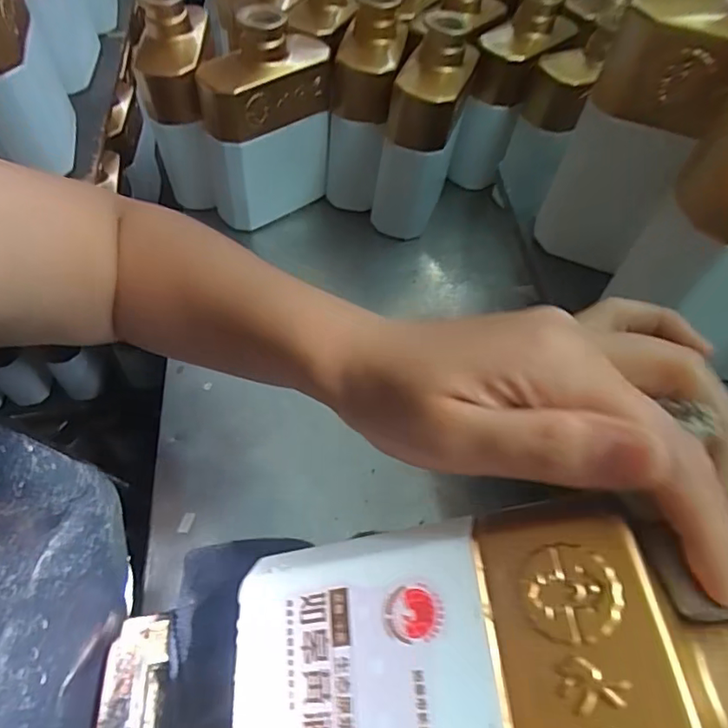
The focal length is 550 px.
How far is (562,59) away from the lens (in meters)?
0.463

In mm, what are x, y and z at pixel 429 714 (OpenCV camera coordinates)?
(19, 101, 158)

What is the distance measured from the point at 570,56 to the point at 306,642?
18.92 inches

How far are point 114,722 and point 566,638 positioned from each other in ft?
0.613

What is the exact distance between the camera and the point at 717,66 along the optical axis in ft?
0.802

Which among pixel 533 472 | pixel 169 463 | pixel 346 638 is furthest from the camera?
pixel 169 463

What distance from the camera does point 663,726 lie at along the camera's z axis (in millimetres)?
136

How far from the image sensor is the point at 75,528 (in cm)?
21.8

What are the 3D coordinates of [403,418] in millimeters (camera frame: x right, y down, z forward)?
(12, 18, 178)

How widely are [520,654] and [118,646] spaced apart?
7.03 inches

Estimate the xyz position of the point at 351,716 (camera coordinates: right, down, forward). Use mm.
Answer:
(-4, 108, 166)

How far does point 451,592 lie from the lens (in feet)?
0.567

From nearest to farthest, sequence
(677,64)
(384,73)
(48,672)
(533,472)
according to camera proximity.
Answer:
(533,472)
(48,672)
(677,64)
(384,73)

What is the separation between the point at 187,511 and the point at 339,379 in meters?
0.214

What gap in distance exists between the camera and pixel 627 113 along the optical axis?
275 millimetres

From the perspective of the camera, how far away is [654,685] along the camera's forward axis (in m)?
0.141

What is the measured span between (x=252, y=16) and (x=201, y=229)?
0.208 m

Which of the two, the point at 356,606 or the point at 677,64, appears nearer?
the point at 356,606

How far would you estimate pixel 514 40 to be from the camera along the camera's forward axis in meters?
0.470

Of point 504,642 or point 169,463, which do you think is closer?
point 504,642

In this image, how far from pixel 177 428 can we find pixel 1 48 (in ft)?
0.975

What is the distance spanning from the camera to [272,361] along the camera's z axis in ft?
0.779

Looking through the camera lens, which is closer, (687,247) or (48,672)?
(48,672)
